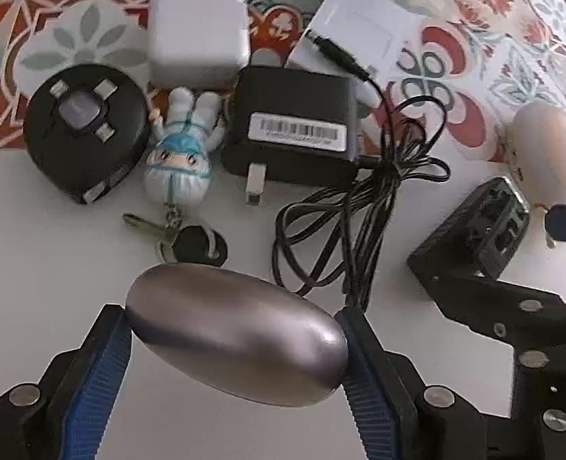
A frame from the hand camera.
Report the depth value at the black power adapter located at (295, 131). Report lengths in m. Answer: 0.160 meters.
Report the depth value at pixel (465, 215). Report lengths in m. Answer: 0.183 meters.
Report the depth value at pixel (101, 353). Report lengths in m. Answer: 0.086 meters.
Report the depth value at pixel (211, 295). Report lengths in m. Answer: 0.094 meters.
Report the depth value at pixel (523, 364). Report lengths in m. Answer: 0.090 meters.
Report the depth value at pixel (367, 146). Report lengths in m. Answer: 0.202 meters.
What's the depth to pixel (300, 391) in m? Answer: 0.096 meters.
